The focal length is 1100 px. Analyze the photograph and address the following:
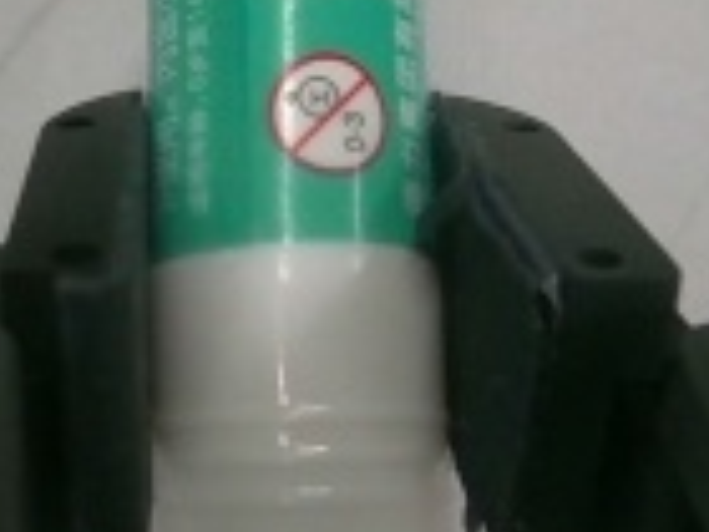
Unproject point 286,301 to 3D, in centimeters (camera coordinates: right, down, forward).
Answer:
(-0.5, 0.3, 7.7)

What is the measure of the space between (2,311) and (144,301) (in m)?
0.011

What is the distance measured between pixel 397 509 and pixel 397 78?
0.032 m

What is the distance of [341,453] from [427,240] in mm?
18

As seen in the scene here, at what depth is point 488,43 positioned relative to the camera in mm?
166

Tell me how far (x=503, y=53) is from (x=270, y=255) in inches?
3.83

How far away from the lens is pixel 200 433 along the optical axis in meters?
0.077

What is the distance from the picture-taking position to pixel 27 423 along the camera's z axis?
70mm

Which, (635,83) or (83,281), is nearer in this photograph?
(83,281)

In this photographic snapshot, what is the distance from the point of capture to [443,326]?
8.3 cm

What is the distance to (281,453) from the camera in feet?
0.248

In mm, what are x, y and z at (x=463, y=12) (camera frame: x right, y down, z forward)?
(15, -37, 167)

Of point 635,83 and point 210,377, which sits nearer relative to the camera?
point 210,377

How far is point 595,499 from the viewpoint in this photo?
0.076 meters

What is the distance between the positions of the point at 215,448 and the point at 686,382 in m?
0.031

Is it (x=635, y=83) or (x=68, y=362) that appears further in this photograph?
(x=635, y=83)

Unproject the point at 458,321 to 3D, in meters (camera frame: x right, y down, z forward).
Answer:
(0.007, 0.004, 0.081)

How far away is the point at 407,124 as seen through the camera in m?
0.084

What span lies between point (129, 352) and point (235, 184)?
0.016 meters

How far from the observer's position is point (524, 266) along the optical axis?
0.237 feet

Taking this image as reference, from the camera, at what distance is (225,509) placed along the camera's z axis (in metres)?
0.076
